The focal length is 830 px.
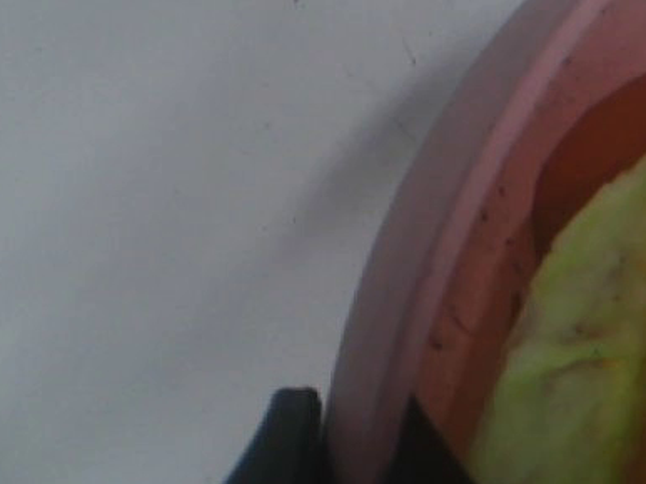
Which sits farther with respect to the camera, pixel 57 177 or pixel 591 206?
pixel 57 177

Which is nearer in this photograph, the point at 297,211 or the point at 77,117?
the point at 77,117

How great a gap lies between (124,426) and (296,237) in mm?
77

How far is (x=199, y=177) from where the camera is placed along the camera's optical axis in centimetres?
25.2

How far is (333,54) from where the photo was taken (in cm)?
26.4

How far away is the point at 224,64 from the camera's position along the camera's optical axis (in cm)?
25.1

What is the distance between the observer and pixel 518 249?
0.124 m

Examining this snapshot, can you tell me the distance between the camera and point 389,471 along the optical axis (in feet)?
0.302

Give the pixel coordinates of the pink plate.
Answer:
(503, 164)

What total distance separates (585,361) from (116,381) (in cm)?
16.7

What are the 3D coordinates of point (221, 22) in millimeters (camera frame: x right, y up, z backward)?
(-30, 66, -249)

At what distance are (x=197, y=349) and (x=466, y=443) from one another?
0.487 ft

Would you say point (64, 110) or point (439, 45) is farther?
point (439, 45)

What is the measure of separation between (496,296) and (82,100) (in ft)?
0.508

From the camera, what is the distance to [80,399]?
0.247 m

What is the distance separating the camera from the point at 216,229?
0.840 feet

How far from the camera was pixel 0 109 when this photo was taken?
229 mm

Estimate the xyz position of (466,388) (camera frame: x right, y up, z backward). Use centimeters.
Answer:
(2.1, -2.1, -12.3)
